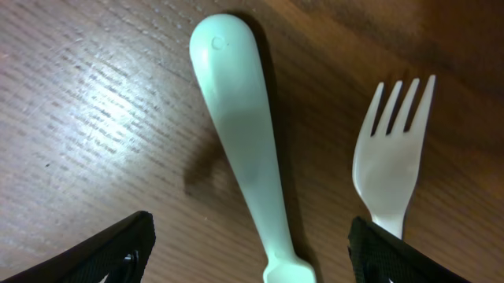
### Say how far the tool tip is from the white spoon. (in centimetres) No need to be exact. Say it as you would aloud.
six centimetres

